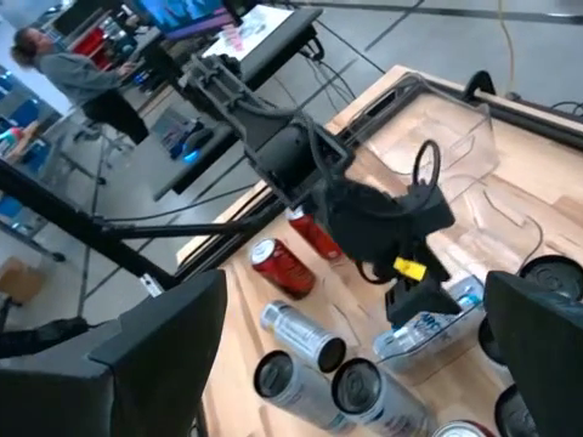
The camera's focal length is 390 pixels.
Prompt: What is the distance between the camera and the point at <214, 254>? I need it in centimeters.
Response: 95.3

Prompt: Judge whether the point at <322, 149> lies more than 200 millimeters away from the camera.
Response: yes

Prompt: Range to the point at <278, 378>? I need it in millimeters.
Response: 434

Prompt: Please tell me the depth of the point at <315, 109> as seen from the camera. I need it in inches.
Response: 117.6

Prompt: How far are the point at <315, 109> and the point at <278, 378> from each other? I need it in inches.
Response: 108.2

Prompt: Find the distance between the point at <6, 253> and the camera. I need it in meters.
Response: 4.319

